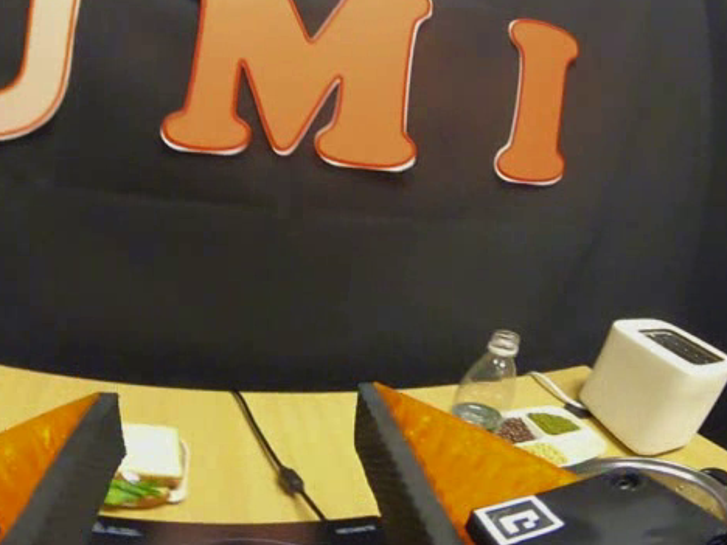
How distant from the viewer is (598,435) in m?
0.594

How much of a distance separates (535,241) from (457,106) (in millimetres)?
289

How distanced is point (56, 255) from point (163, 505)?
1.295ft

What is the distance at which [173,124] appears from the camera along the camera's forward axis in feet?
1.835

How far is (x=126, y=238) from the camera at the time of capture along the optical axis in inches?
23.20

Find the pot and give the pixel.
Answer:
(671, 474)

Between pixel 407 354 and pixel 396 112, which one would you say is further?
pixel 407 354

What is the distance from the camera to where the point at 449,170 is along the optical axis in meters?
0.709

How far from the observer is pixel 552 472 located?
108mm

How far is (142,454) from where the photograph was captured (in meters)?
0.443

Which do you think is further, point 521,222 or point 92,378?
point 521,222

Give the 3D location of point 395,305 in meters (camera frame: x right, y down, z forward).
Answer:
(0.049, 0.056, 0.749)

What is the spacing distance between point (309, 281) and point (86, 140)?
14.66 inches

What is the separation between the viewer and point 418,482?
10.8cm

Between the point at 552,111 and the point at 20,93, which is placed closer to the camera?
the point at 20,93

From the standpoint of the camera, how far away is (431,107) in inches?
26.31

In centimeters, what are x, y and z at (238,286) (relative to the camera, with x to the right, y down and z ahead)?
(-16.7, 2.4, 65.7)

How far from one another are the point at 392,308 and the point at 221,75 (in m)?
0.447
